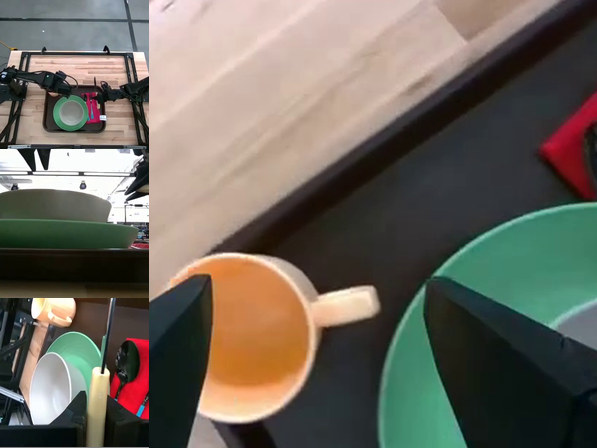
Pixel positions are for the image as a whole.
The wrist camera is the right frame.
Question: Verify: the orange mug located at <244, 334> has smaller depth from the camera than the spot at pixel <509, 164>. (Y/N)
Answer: Y.

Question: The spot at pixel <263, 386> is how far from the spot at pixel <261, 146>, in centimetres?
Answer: 17.0 cm.

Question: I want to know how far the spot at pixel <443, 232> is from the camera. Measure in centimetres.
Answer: 32.6 cm.

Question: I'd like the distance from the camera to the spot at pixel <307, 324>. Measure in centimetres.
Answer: 23.7 cm.

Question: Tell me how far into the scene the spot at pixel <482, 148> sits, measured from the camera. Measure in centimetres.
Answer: 33.0 cm.

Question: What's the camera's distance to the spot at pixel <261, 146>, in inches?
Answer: 13.0 in.

